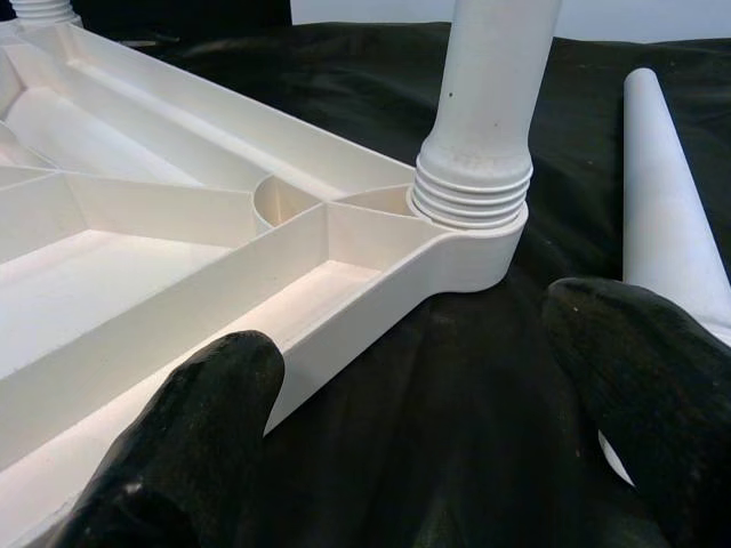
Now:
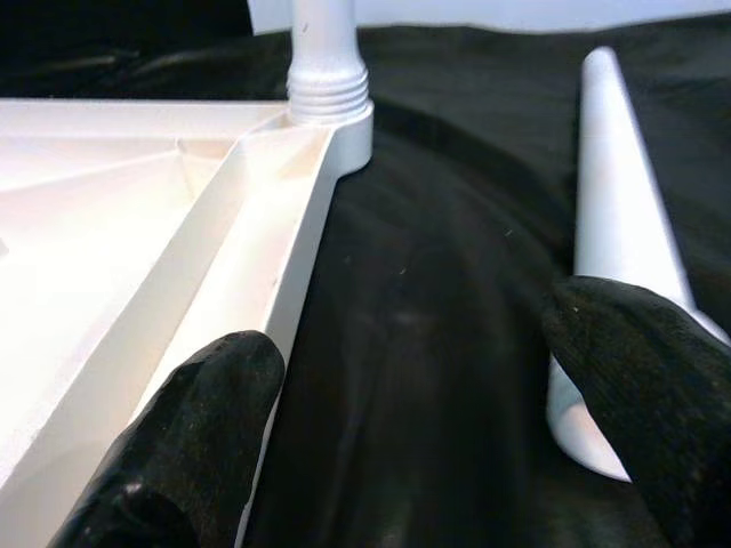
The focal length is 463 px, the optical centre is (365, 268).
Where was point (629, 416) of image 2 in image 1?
on the gripper
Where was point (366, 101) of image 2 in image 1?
moved
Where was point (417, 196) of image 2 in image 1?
hidden
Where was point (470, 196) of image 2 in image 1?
hidden
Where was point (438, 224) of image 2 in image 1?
hidden
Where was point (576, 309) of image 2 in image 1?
on the gripper
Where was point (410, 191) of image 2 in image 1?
hidden
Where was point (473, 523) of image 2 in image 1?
out of view
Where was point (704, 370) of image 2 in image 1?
on the gripper
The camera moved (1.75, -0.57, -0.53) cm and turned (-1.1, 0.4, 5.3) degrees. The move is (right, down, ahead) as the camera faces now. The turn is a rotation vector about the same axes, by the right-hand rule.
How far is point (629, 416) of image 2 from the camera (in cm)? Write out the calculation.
Same point in image 1: it moves with the camera, so can't triangulate
Depth ≈ 7.3 cm
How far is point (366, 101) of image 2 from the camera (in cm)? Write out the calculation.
Same point in image 1: it moved, so can't triangulate
Depth ≈ 27.9 cm
